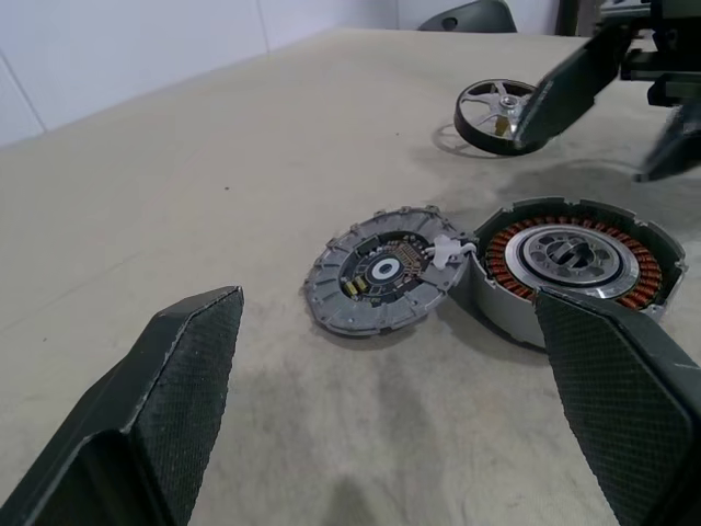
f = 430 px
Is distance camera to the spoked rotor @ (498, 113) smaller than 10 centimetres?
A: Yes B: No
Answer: B: No
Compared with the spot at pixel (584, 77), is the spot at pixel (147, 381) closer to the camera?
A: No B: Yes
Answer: B: Yes
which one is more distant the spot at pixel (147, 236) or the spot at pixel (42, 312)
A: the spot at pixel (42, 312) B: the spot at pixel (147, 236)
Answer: B: the spot at pixel (147, 236)
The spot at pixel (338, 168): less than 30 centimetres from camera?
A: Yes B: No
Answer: B: No
